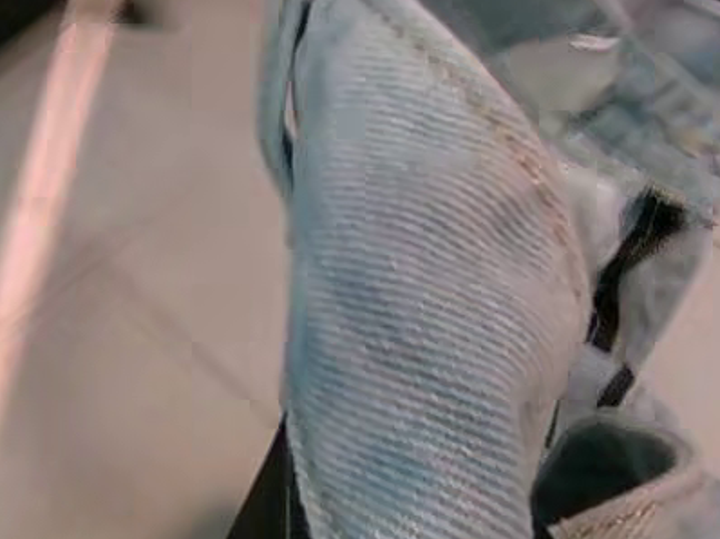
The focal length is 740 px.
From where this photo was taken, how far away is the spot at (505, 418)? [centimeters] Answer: Its depth is about 6.2 cm.
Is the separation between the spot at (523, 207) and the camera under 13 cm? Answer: yes
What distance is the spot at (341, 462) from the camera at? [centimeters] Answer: Close to 6.2 cm.
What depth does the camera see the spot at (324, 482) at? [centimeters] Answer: The camera is 6.1 cm from the spot at (324, 482).
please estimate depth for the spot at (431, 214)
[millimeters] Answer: Approximately 65 mm.
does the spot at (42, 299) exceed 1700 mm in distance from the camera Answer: no
